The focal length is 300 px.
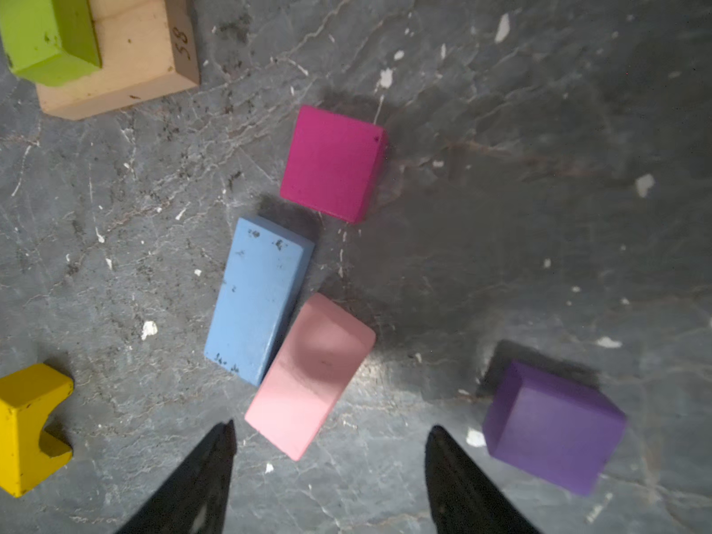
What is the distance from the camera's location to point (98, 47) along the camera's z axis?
11.0 cm

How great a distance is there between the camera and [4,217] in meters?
0.155

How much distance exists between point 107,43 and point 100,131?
40 millimetres

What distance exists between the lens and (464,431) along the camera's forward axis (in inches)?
4.78

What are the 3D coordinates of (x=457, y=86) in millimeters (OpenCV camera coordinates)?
(33, -56, 102)

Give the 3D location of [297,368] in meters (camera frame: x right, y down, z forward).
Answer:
(-0.023, 0.037, 0.114)

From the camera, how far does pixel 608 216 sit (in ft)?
0.330

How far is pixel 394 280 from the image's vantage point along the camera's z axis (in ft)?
0.383

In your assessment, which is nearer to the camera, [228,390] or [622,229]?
[622,229]

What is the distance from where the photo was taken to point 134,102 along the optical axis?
0.406 ft

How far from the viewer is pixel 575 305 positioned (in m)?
0.106

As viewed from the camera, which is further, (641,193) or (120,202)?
(120,202)

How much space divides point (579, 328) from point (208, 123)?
158 millimetres

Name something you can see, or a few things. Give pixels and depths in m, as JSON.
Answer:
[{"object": "magenta cube", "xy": [332, 161], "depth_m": 0.099}, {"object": "light blue block", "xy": [257, 301], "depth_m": 0.113}, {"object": "purple cube", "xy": [553, 425], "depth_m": 0.099}, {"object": "pink block", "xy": [311, 374], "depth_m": 0.114}]

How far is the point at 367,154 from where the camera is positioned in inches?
3.78

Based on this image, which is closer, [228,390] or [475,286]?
[475,286]

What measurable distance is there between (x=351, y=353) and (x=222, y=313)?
0.055 m

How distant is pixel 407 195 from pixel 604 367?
8.6 centimetres
